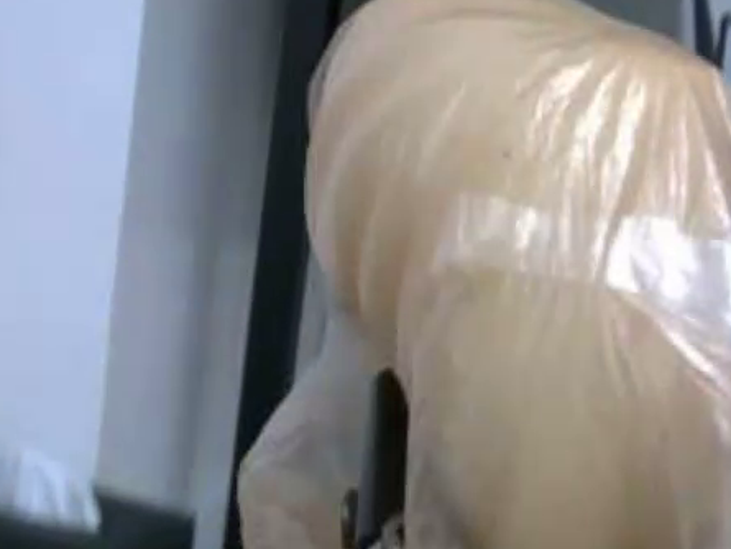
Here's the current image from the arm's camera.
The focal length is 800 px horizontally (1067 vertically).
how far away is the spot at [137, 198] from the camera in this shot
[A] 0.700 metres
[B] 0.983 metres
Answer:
A
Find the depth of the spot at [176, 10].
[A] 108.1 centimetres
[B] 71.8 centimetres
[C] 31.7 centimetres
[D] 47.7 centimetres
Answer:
B
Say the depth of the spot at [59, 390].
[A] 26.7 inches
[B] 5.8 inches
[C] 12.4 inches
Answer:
A
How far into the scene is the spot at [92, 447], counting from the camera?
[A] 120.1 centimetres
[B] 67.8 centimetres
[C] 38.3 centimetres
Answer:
B
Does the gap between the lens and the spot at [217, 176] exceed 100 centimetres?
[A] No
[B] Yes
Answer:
A
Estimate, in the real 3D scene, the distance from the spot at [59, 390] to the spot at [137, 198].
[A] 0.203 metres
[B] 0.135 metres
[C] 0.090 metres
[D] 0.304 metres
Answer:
B
